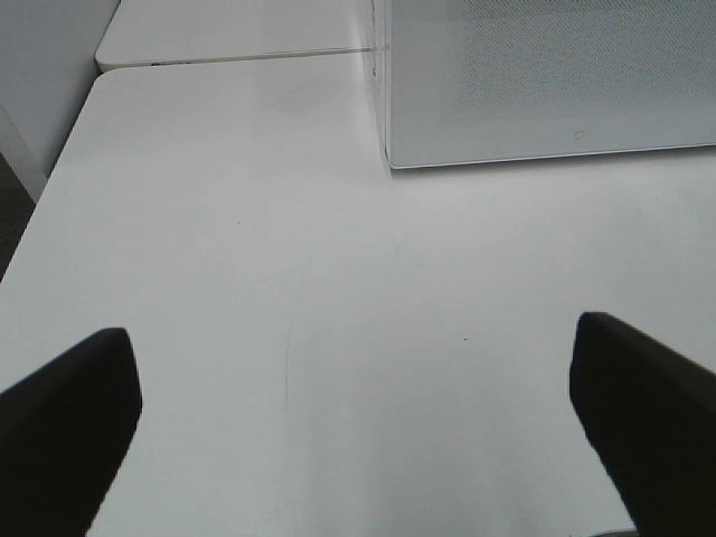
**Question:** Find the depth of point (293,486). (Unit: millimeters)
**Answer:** 339

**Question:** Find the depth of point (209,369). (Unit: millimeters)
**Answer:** 399

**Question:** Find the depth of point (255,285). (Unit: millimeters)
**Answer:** 450

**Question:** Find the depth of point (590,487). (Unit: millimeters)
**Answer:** 329

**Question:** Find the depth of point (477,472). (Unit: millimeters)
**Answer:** 339

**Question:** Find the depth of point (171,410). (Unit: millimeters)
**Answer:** 379

